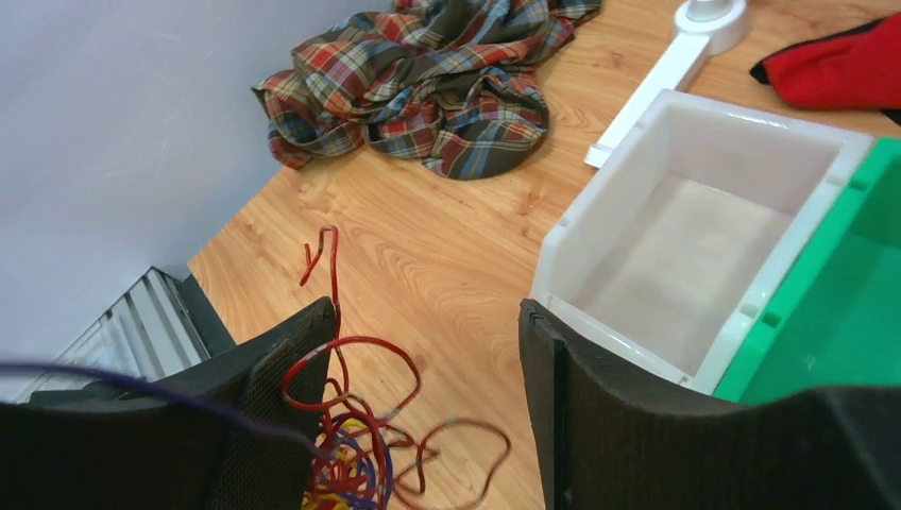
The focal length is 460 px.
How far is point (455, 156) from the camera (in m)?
0.446
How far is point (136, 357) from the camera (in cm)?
50.8
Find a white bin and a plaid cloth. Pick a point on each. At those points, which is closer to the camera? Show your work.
White bin: pixel (677, 238), depth ~ 33.7 cm
Plaid cloth: pixel (411, 82), depth ~ 45.1 cm
Depths: 33.7 < 45.1
Closer: white bin
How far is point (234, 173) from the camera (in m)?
0.587
